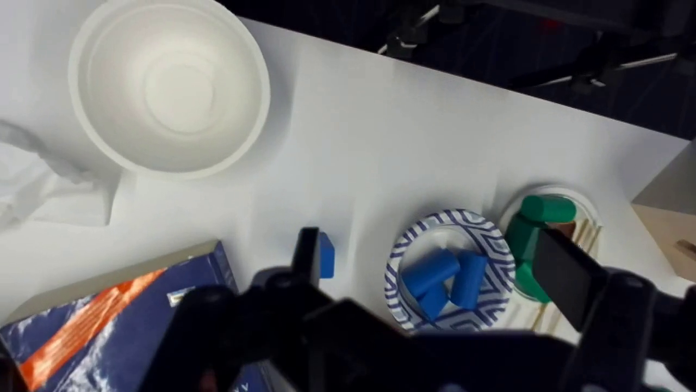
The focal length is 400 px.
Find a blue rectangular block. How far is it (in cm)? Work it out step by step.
Position in the image: (436, 268)
Edges: (406, 286), (454, 256)
Size in the image = √((454 − 406)² + (286 − 256)²) = 57 px
Physical size ≈ 6.4 cm
Depth = focal length × physical size / size in the image = 400 × 6.4 / 57 = 44.9 cm
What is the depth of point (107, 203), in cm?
38.0
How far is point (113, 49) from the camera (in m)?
0.34
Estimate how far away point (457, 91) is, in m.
0.44
